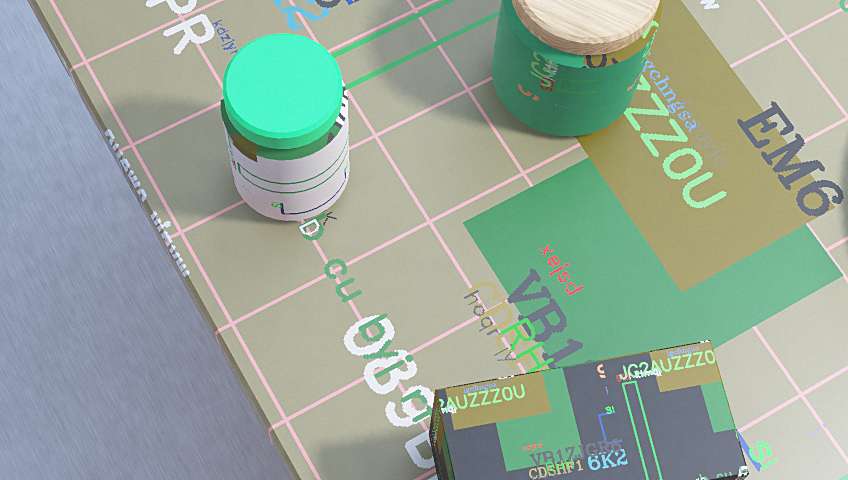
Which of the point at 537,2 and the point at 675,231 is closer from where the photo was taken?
the point at 537,2

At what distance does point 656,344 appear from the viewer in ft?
2.436

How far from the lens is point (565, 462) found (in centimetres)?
63.9

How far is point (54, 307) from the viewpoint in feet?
4.658

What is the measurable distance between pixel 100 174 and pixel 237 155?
80.4 centimetres

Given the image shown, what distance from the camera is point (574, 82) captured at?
727 mm

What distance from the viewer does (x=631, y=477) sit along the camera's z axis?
2.092 feet

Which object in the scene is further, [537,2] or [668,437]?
[537,2]

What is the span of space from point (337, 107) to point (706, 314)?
0.220 metres

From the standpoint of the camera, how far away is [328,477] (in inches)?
27.93

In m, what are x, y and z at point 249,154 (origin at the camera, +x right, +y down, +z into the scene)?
(-0.083, -0.041, 0.695)

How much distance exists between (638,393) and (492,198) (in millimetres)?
160

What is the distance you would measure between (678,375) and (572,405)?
1.98 inches

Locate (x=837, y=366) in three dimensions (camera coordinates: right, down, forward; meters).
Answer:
(0.209, 0.064, 0.741)

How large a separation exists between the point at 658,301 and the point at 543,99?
119 millimetres

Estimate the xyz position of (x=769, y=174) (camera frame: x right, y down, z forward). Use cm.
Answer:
(18.4, -3.5, 78.3)

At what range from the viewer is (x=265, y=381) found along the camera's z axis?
2.386 feet

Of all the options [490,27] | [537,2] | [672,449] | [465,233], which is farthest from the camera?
[490,27]

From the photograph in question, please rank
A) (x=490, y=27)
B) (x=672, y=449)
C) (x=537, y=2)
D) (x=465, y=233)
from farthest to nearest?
(x=490, y=27)
(x=465, y=233)
(x=537, y=2)
(x=672, y=449)

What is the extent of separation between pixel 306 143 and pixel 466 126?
12.9 cm

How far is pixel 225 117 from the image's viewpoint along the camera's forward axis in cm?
69.7

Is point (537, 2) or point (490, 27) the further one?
point (490, 27)

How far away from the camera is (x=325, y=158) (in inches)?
27.79
